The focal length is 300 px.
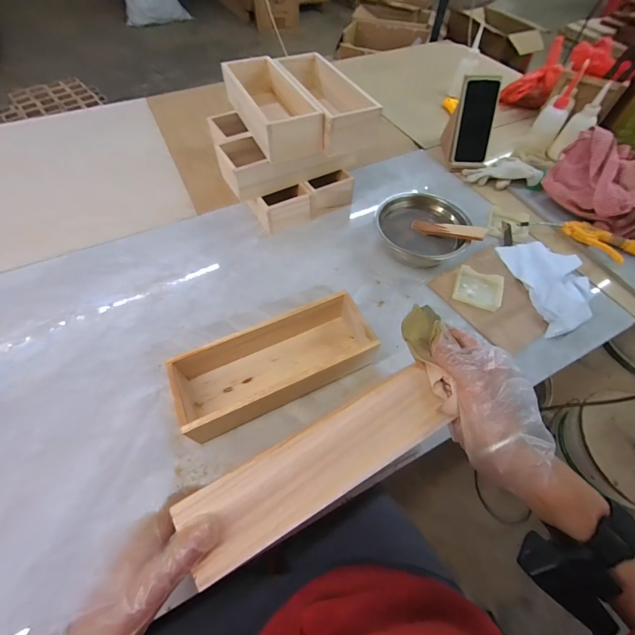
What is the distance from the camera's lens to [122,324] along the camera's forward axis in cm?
50.2

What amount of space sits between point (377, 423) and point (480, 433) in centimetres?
8.8

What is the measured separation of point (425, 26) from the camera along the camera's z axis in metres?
1.88

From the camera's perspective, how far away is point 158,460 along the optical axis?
0.39 m

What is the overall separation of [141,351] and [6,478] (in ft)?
0.70

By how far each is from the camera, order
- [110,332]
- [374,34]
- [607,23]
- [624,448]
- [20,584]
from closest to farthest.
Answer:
[20,584], [110,332], [624,448], [607,23], [374,34]

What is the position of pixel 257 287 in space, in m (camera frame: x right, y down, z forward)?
(-0.110, -0.055, 0.551)

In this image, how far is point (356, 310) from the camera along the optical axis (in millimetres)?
431

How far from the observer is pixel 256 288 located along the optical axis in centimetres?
55.1

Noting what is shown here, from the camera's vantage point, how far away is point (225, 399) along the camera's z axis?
1.387 feet

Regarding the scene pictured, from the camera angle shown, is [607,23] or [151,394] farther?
[607,23]

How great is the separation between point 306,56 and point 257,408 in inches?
28.07

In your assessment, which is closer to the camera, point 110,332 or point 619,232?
point 110,332

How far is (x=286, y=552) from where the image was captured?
1.391ft

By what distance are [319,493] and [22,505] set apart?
0.38 meters

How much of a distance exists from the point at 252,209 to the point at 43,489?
1.835 feet

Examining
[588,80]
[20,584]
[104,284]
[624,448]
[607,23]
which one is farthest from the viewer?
[607,23]

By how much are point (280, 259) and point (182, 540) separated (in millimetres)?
454

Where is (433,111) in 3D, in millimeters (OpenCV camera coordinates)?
(427, -759, 1101)

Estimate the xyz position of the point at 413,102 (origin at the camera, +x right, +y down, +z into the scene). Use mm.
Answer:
(364, -816, 1134)

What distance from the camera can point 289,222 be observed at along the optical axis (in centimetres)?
61.6

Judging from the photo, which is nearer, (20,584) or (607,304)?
(20,584)

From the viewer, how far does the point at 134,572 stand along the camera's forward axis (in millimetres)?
229
